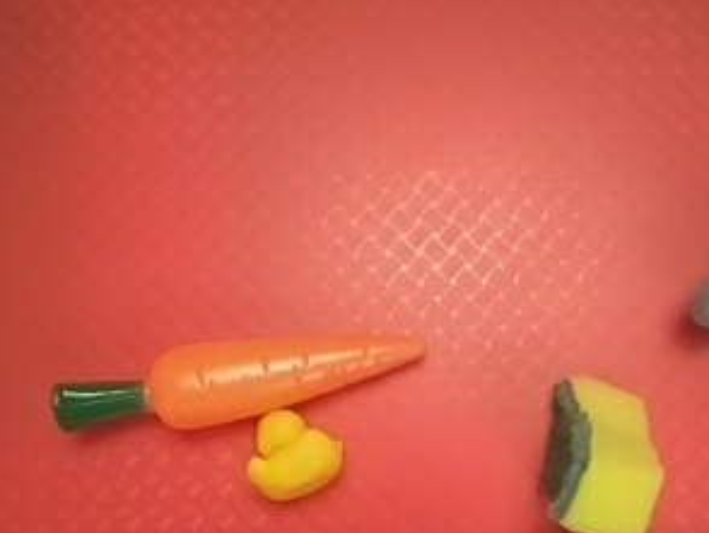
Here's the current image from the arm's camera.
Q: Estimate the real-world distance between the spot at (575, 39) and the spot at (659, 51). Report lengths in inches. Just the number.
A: 1.3
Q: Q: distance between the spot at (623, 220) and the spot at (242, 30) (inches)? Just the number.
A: 6.5
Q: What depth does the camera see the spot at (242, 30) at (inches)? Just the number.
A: 12.9
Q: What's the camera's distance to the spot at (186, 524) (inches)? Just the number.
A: 11.3
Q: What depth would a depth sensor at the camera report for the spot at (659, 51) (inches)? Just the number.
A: 12.2
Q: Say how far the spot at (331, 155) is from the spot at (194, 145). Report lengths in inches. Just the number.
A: 2.1
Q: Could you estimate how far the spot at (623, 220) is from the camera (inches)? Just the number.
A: 11.7
